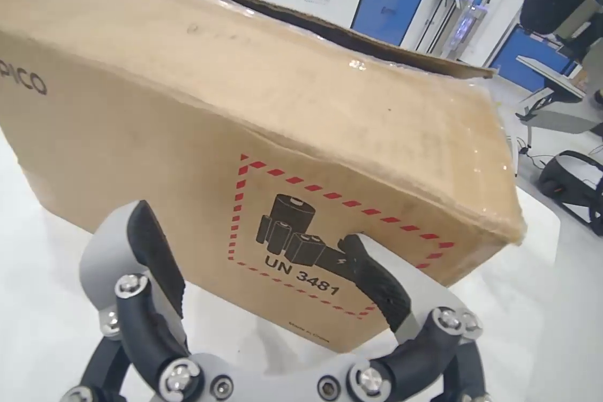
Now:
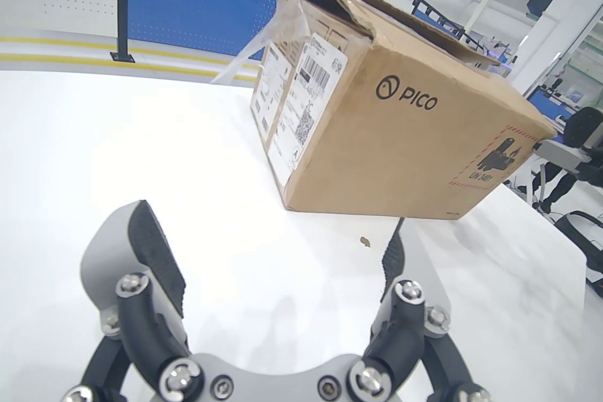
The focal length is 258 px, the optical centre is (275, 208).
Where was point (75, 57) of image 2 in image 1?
hidden
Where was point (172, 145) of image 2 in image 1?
[4, 198]
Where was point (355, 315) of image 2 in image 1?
hidden
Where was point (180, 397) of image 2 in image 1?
on the gripper
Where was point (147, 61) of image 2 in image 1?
hidden
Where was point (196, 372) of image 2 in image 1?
on the gripper
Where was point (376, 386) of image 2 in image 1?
on the gripper
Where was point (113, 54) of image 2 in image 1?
hidden
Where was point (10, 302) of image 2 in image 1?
out of view
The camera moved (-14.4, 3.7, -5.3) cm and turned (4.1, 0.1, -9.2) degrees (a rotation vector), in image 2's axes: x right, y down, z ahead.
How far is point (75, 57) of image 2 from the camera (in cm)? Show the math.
Same point in image 1: hidden, so can't triangulate
Estimated depth: about 149.5 cm
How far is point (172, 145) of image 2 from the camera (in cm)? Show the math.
Same point in image 1: (4, 198)
Lens distortion: too large to triangulate
Estimated depth: about 28.9 cm
